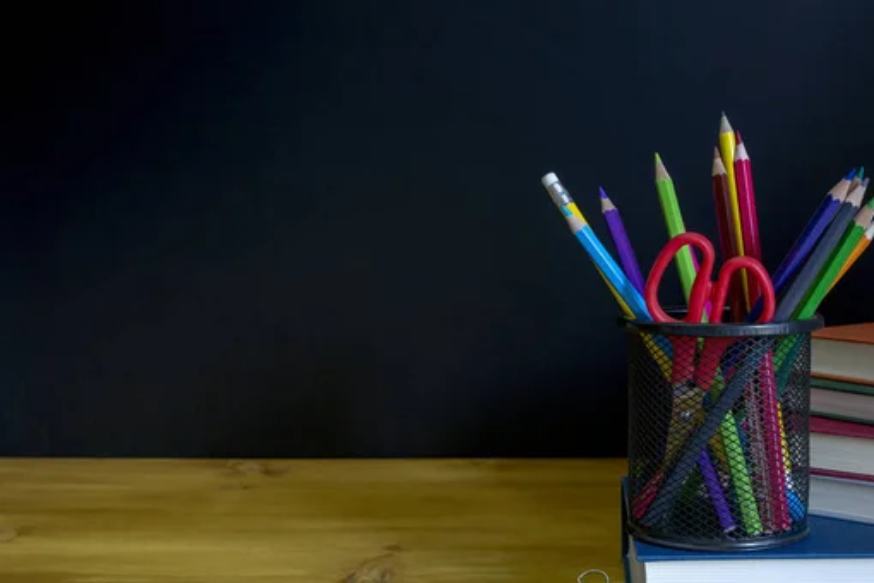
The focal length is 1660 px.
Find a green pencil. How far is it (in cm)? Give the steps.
Pixel: (674, 225)
Edges: (657, 153), (688, 300)
Span in pixels = sqrt((688 - 657)^2 + (300 - 153)^2) = 150 px
Actual span: about 6.8 cm
Distance from the camera = focal length * actual span / span in pixels = 1660 * 6.8 / 150 = 75.3 cm
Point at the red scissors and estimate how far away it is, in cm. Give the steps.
Pixel: (701, 300)
Edges: (696, 384), (710, 242)
Span in pixels = sqrt((710 - 696)^2 + (384 - 242)^2) = 143 px
Actual span: about 6.1 cm
Distance from the camera = focal length * actual span / span in pixels = 1660 * 6.1 / 143 = 70.8 cm
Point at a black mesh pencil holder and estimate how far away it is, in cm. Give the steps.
Pixel: (718, 432)
Edges: (715, 549), (724, 324)
Span in pixels = sqrt((724 - 715)^2 + (549 - 324)^2) = 225 px
Actual span: about 9.7 cm
Distance from the camera = focal length * actual span / span in pixels = 1660 * 9.7 / 225 = 71.6 cm
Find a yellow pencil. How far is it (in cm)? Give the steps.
Pixel: (732, 196)
Edges: (722, 112), (748, 311)
Span in pixels = sqrt((748 - 722)^2 + (311 - 112)^2) = 201 px
Actual span: about 9.0 cm
Distance from the camera = focal length * actual span / span in pixels = 1660 * 9.0 / 201 = 74.3 cm
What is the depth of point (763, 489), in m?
0.717
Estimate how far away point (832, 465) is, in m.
0.778
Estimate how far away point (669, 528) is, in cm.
71.5
